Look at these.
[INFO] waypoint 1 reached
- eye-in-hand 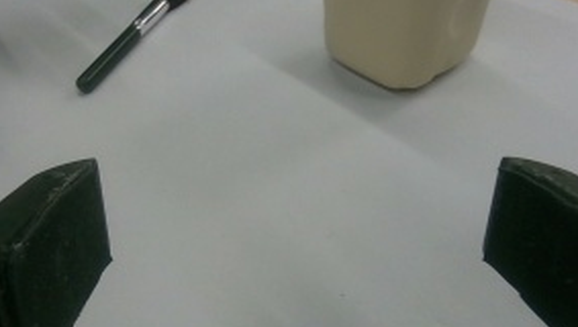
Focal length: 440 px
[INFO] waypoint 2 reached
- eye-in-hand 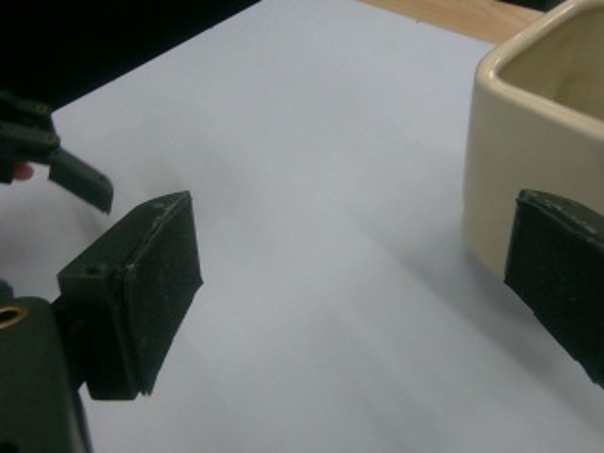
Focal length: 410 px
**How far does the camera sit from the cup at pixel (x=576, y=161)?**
The estimated depth of the cup at pixel (x=576, y=161) from the camera is 12.3 cm.

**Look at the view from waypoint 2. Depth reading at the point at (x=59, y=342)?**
As far as I can tell, the point at (x=59, y=342) is 6.3 cm from the camera.

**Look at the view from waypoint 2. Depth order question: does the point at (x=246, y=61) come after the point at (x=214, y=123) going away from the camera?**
yes

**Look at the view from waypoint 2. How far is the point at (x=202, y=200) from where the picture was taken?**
As far as I can tell, the point at (x=202, y=200) is 29.9 cm from the camera.

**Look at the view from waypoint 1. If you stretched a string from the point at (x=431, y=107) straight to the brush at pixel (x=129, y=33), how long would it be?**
A string stretched from the point at (x=431, y=107) to the brush at pixel (x=129, y=33) would measure 23.1 cm.

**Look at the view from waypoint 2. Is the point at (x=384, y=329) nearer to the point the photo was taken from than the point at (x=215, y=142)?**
yes

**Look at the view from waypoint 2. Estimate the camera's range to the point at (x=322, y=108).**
The point at (x=322, y=108) sits 33.5 cm from the camera.

